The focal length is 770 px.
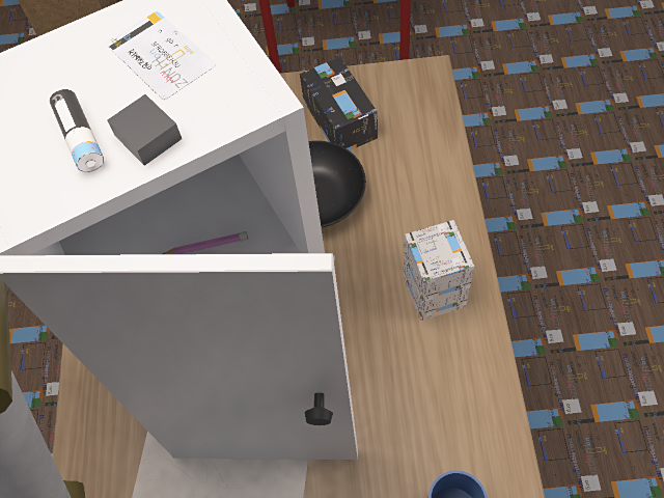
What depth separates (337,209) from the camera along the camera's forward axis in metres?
1.17

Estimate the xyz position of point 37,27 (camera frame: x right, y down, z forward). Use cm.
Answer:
(-94.6, -71.3, 247.8)

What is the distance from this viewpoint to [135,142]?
568 millimetres

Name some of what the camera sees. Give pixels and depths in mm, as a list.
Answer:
- card (161, 55): 634 mm
- block (144, 129): 574 mm
- pencil (209, 244): 830 mm
- battery (76, 131): 575 mm

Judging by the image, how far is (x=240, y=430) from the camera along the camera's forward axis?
0.88 metres

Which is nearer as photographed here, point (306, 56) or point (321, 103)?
point (321, 103)

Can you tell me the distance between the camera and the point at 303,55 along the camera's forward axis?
246.5cm

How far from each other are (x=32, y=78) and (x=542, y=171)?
1.78 m

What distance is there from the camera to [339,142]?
119.4 cm

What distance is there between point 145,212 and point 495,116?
1.63m

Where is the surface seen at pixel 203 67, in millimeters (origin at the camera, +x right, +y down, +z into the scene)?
(-104, -147, 624)

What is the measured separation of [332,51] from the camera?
2.47 metres

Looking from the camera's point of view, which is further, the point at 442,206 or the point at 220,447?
the point at 442,206

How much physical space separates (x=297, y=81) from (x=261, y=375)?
27.98 inches

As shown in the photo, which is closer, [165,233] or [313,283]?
[313,283]

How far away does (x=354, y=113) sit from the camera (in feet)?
3.85

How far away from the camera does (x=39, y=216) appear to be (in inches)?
22.23

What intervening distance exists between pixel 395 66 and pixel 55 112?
808 millimetres
